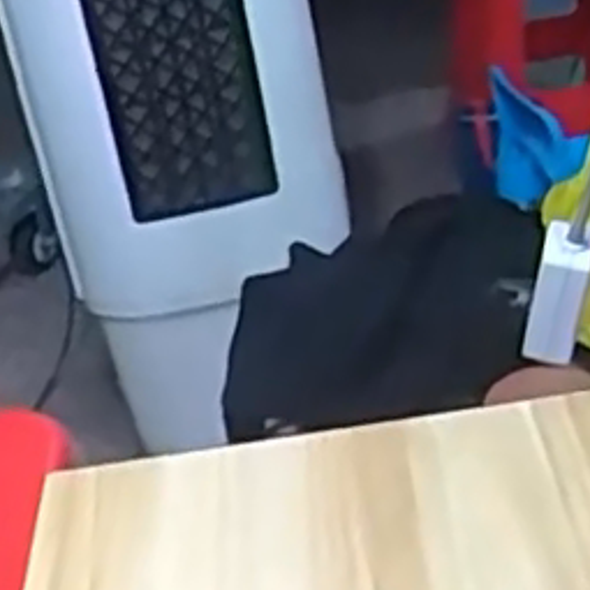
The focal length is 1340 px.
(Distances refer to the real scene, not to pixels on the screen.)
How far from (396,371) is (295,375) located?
95mm

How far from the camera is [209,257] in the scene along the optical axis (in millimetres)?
1616

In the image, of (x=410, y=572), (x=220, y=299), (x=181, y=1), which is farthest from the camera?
(x=220, y=299)

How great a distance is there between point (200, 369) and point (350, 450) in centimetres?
90.2

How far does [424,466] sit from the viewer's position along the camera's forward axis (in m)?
0.796

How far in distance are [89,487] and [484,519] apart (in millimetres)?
247

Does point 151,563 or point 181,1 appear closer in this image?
point 151,563

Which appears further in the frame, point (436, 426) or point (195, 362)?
point (195, 362)

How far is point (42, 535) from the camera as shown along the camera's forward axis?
82.5 centimetres

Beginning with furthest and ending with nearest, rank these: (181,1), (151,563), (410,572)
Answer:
(181,1)
(151,563)
(410,572)

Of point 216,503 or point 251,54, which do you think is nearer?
point 216,503

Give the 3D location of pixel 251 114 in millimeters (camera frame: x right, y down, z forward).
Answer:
(-51, -211, 1552)

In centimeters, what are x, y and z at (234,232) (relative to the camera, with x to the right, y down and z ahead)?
(-7.2, -7.5, 159.4)

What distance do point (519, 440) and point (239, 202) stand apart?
822 millimetres

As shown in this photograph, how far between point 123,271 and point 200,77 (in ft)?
0.938

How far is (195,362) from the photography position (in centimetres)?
170.2

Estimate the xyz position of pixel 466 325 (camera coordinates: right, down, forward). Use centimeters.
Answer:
(14.8, 2.6, 116.0)

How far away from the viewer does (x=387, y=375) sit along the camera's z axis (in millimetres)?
1192

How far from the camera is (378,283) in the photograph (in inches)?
47.37

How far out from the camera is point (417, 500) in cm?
77.2

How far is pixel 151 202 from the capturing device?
5.176 ft

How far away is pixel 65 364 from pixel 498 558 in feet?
5.084

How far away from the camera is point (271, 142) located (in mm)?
1567
